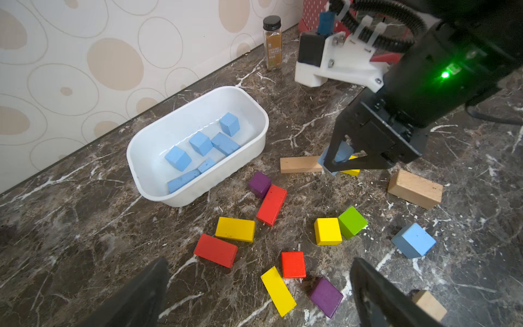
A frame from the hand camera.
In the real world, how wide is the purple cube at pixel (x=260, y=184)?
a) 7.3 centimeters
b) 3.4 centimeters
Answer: b
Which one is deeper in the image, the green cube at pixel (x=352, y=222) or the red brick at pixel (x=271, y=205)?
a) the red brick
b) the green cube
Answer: a
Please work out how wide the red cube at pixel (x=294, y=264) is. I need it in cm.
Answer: 3.0 centimeters
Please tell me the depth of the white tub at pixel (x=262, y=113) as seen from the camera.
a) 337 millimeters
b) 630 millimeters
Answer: a
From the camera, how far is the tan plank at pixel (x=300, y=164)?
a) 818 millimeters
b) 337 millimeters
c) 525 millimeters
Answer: b
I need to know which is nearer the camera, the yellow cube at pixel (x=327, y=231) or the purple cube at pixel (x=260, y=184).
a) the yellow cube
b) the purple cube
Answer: a
